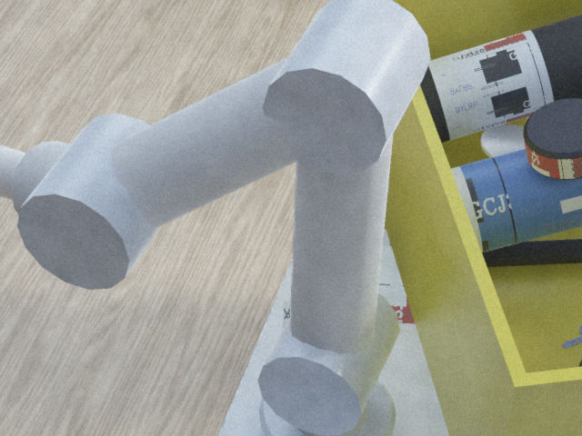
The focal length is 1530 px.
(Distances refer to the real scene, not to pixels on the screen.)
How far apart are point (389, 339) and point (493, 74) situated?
0.38 metres

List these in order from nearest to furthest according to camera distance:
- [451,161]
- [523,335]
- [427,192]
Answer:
[427,192]
[523,335]
[451,161]

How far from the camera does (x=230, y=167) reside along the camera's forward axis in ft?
3.72

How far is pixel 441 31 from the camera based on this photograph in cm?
167.2

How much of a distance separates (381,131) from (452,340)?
0.34m

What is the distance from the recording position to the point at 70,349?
245.9 cm

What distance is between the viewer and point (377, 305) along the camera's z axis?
1335 millimetres

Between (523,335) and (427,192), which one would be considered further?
(523,335)

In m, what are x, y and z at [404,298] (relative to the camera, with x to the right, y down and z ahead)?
(0.114, 0.081, 1.545)

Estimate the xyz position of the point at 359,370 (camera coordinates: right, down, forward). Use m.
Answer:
(0.058, 0.129, 1.293)

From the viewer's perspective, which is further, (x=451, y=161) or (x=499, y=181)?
(x=451, y=161)

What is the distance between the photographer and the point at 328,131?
1.10m

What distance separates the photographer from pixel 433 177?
4.508 feet

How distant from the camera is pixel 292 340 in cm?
130.1

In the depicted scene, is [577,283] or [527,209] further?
[577,283]

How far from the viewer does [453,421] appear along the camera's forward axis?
1.39 metres

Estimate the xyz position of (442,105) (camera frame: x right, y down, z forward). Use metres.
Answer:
(0.159, -0.118, 1.601)

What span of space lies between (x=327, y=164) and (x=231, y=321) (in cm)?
140.6

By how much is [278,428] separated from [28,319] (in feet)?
3.96

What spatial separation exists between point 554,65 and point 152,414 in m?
1.02

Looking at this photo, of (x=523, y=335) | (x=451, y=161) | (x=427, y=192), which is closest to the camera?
(x=427, y=192)

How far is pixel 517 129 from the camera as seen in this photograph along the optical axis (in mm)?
1655

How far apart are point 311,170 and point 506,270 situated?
1.546 feet
